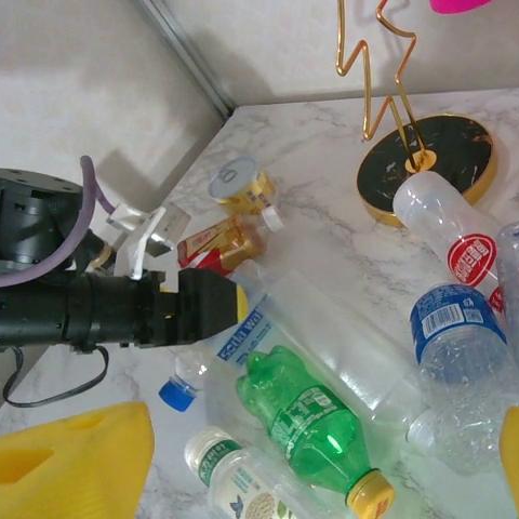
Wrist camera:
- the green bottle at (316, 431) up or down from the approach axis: Down.
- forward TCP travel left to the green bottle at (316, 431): 6.1 inches.
